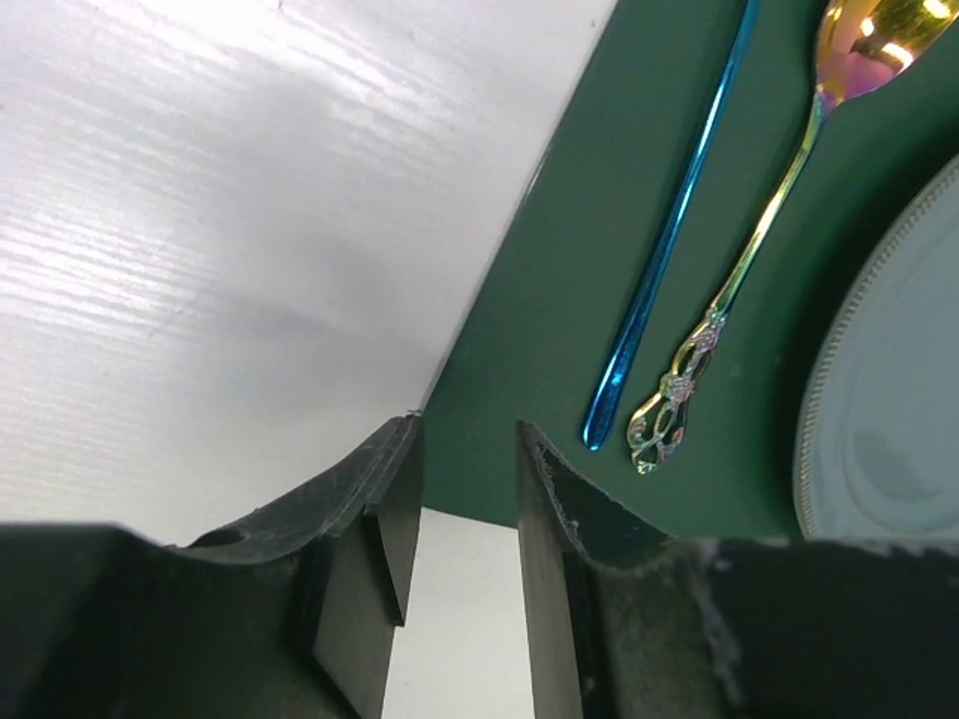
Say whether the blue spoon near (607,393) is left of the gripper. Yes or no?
No.
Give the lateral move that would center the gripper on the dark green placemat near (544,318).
0.023 m to the right.
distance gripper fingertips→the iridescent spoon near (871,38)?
0.165 m.
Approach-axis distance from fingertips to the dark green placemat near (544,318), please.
0.051 m.
